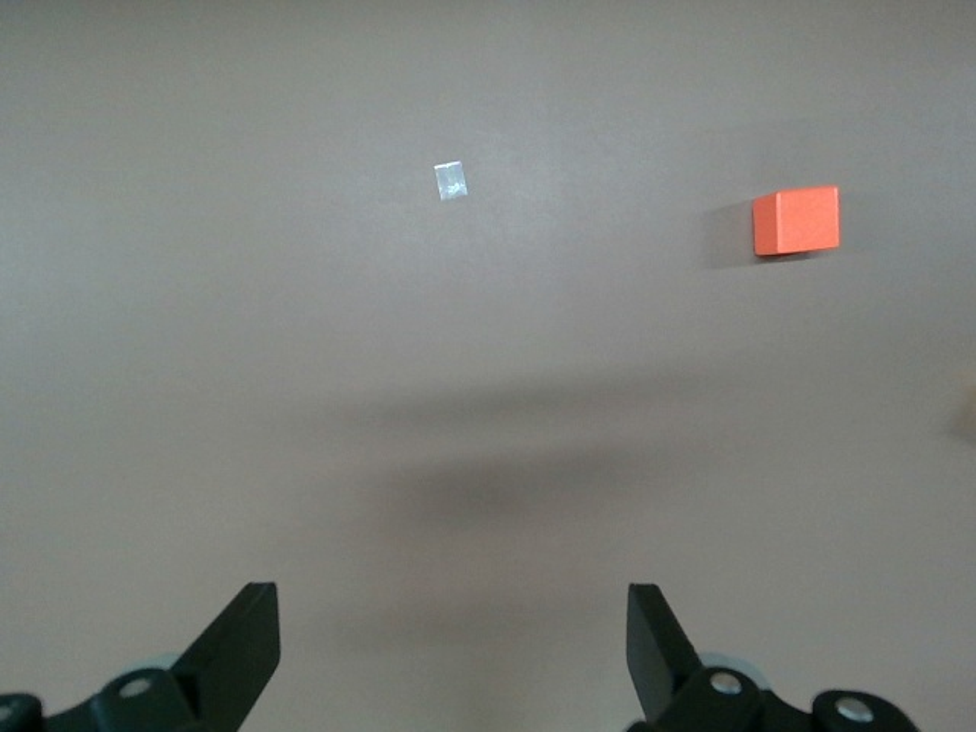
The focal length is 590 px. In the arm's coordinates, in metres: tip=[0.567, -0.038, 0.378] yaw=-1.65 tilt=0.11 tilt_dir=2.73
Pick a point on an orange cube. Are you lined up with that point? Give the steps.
Orange cube: pixel (793, 223)
Where the gripper would land: (496, 361)
Gap right in the image ≈ 0.247 m
Gap up in the image ≈ 0.117 m
Image right, in the arm's axes = (cos(yaw), sin(yaw)) = (cos(-1.65), sin(-1.65)) = (-0.079, -0.997)
Image up, in the arm's axes = (-sin(yaw), cos(yaw)) = (0.997, -0.079)
Move = gap right × image right + gap up × image up = 0.247 × (-0.079, -0.997) + 0.117 × (0.997, -0.079) = (0.097, -0.256) m
New position = tip + move = (0.567, -0.038) + (0.097, -0.256) = (0.664, -0.294) m
Distance to move = √(0.097² + (-0.256)²) = 0.274 m
Lined up (within 0.02 m)? 0.274 ≥ 0.02, so no
